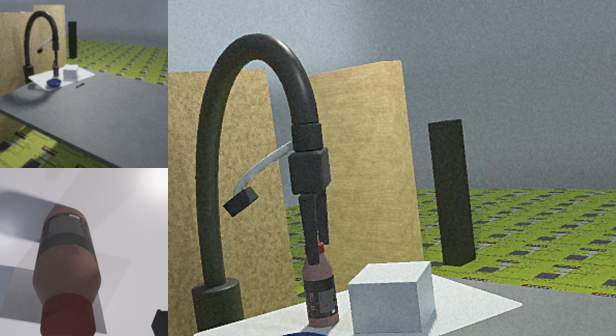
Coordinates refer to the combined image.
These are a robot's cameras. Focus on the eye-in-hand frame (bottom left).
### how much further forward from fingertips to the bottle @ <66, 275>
approx. 1.0 cm

